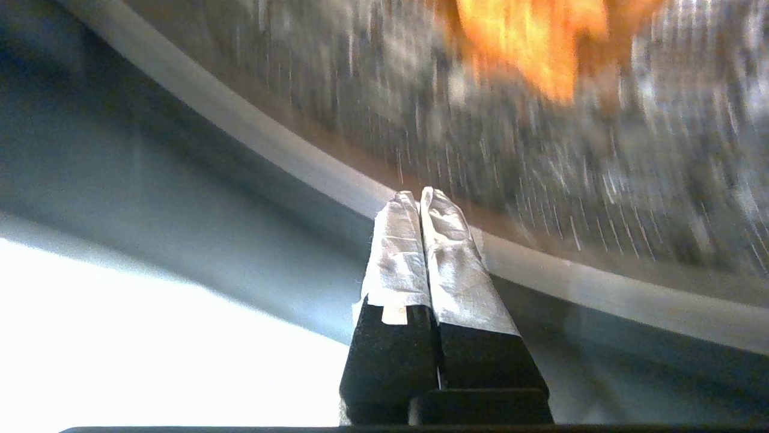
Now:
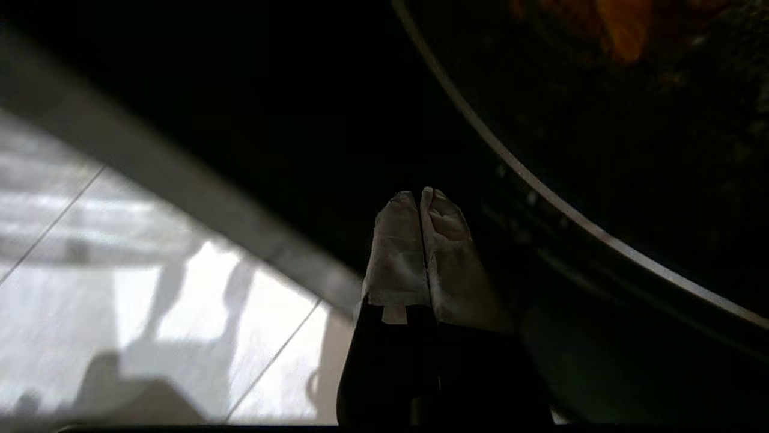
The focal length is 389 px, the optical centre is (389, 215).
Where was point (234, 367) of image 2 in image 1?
out of view
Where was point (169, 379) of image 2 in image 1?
out of view
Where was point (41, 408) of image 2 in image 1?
out of view
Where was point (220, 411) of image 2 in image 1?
out of view
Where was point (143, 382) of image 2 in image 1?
out of view
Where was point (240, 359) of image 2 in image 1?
out of view
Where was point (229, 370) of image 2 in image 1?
out of view
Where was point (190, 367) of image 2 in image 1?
out of view
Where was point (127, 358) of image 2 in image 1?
out of view
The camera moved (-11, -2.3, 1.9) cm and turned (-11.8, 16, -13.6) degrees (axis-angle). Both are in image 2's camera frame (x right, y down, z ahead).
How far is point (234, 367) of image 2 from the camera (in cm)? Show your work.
Match in image 1: out of view, so can't triangulate
Depth by eye ≈ 54.2 cm
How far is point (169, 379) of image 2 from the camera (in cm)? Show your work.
Match in image 1: out of view, so can't triangulate
Depth by eye ≈ 52.8 cm
